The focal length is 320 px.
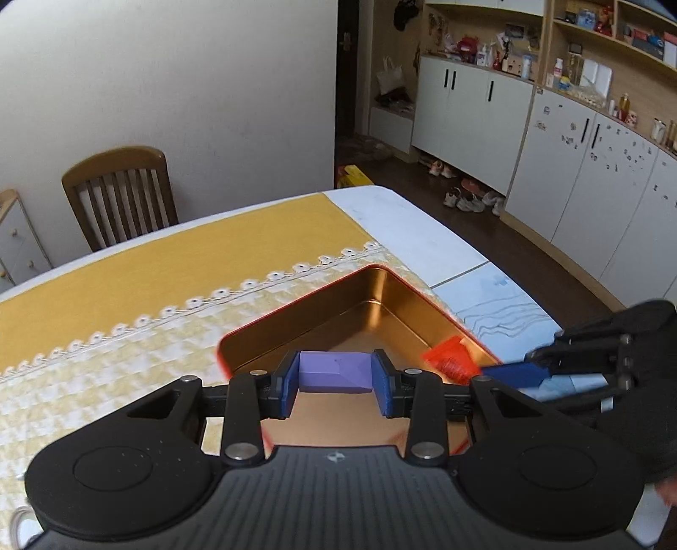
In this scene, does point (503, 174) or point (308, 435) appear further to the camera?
point (503, 174)

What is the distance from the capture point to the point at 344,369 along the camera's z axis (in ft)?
0.456

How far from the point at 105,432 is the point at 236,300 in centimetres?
31.7

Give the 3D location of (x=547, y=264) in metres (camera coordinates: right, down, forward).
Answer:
(1.315, -0.112, 1.643)

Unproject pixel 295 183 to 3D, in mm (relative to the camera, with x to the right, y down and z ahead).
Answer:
(-168, -424, 1307)

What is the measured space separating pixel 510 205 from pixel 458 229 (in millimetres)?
443

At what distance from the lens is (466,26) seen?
1.712m

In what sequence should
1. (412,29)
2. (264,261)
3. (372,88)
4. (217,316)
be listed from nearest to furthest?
1. (217,316)
2. (264,261)
3. (412,29)
4. (372,88)

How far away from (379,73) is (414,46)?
17.70 inches

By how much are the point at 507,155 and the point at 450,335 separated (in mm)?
1956

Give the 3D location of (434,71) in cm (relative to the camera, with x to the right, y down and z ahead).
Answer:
(74.1, -157.9, 190.4)

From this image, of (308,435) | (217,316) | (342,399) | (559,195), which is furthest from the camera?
(559,195)

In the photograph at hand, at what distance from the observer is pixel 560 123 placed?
1286mm

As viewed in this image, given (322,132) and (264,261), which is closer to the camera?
(264,261)

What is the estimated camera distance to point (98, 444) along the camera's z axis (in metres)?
0.050

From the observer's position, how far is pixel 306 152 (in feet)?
4.061

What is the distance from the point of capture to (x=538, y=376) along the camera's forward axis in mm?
150

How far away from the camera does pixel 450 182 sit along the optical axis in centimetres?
231.5

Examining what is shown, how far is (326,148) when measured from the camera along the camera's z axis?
1277mm

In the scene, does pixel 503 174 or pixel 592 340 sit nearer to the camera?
pixel 592 340

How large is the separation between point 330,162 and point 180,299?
112.9cm

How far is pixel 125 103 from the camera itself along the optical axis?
2.459ft

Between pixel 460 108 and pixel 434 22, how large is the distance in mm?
812
